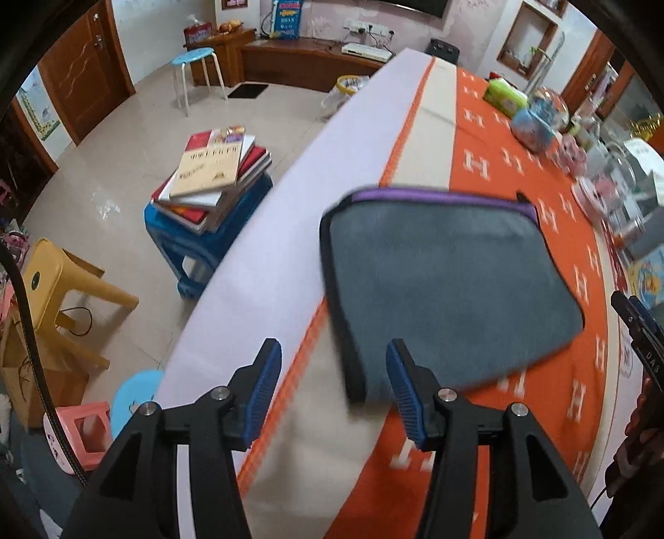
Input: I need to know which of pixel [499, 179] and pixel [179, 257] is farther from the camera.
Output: pixel [179, 257]
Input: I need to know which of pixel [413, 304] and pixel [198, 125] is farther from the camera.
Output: pixel [198, 125]
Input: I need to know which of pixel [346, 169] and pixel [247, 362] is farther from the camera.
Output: pixel [346, 169]
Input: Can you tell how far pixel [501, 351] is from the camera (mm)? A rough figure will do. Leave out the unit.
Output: 178
